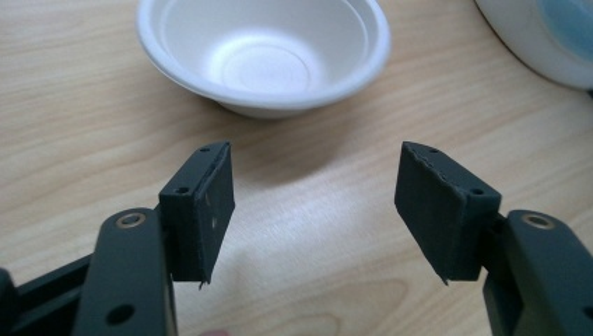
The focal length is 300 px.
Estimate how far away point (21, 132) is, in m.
0.16
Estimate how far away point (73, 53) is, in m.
0.19
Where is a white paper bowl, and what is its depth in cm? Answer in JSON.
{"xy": [274, 56], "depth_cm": 20.5}
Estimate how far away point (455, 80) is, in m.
0.22
